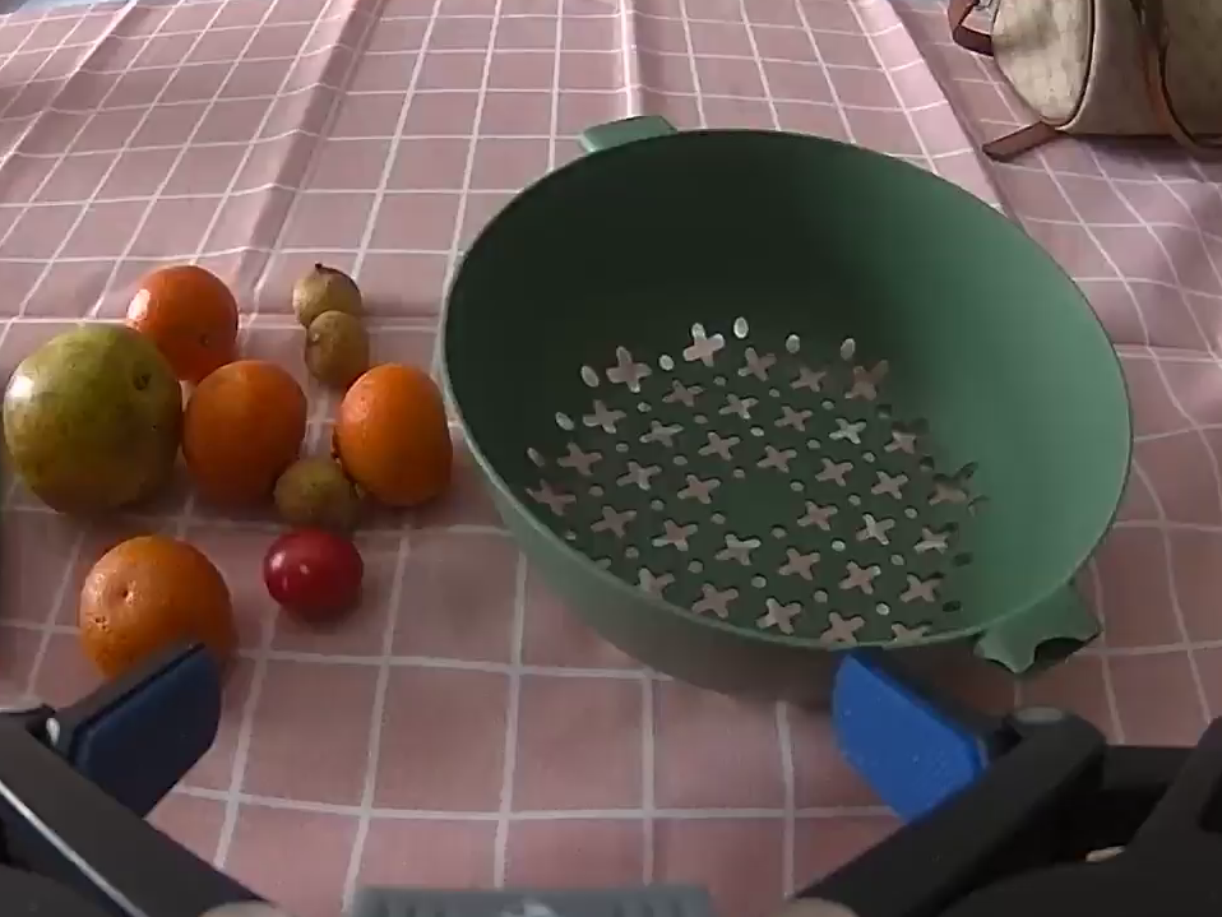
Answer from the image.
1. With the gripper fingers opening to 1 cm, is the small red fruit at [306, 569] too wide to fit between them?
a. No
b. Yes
b.
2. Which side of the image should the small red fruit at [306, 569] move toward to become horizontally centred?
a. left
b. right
b.
